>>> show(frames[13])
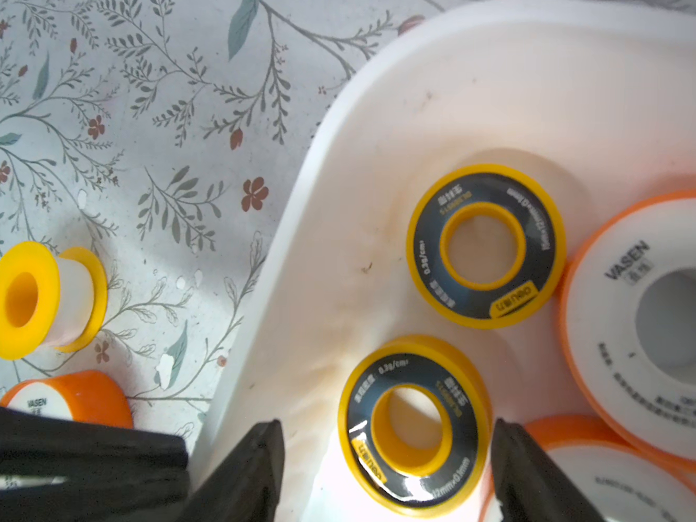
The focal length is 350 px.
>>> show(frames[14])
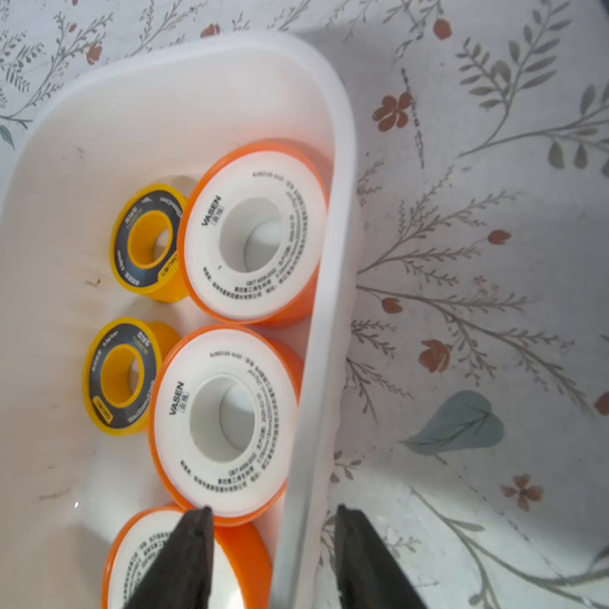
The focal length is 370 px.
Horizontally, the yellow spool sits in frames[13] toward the right.
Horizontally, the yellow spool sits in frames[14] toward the left.
